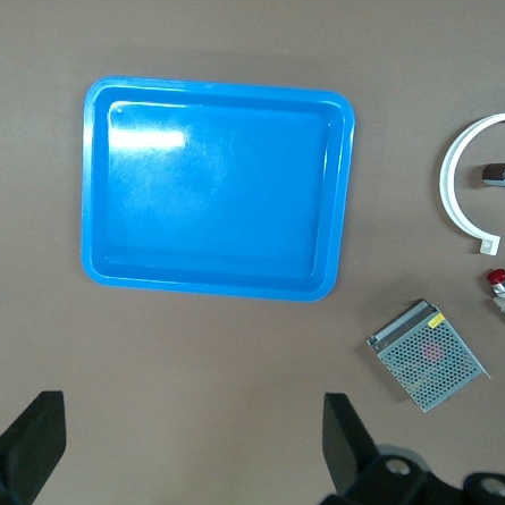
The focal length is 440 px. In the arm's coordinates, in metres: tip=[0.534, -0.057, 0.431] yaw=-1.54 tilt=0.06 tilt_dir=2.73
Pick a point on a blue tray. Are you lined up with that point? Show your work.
Blue tray: pixel (213, 194)
Spot straight below the gripper: (222, 251)
Offset right in the picture ~ -0.009 m
Offset up in the picture ~ 0.077 m
Picture right, in the arm's axes = (cos(yaw), sin(yaw)) = (cos(-1.54), sin(-1.54)) = (0.031, -1.000)
Picture up, in the arm's axes = (-sin(yaw), cos(yaw)) = (1.000, 0.031)
Move = offset right * picture right + offset up * picture up = -0.009 * (0.031, -1.000) + 0.077 * (1.000, 0.031) = (0.077, 0.011) m
Target = tip + move = (0.534, -0.057) + (0.077, 0.011) = (0.611, -0.046) m
Distance to move = sqrt(0.077**2 + 0.011**2) = 0.078 m
Lined up (within 0.02 m)? 0.078 >= 0.02, so no
